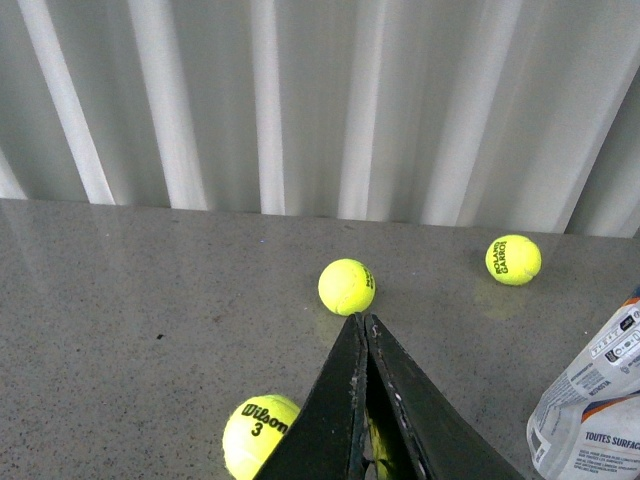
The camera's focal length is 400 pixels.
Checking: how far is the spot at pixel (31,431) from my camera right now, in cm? 34.3 centimetres, roughly.
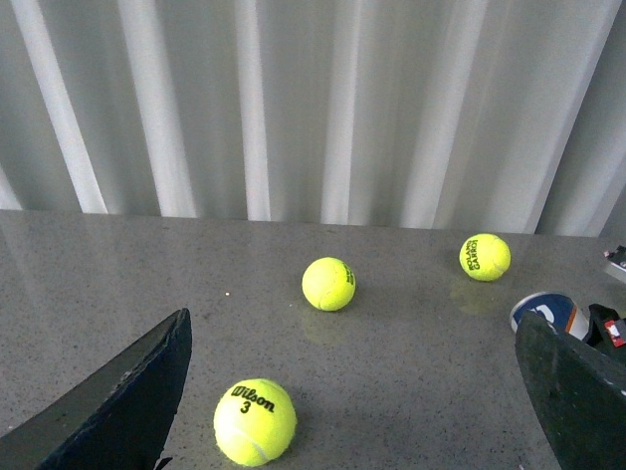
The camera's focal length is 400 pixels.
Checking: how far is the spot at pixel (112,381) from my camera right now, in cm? 7.1 centimetres, roughly.
